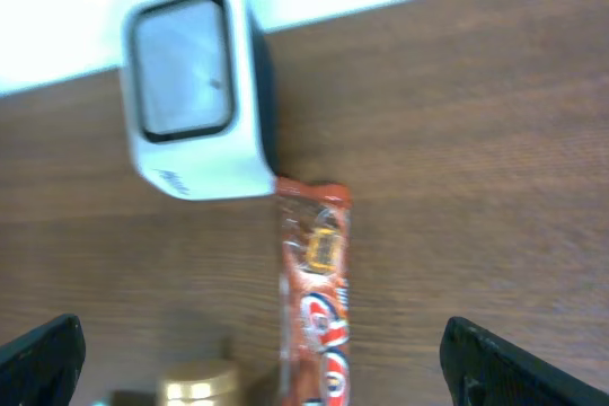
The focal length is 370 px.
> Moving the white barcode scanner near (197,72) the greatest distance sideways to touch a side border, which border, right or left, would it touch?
right
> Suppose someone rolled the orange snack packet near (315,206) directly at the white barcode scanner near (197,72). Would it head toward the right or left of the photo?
left
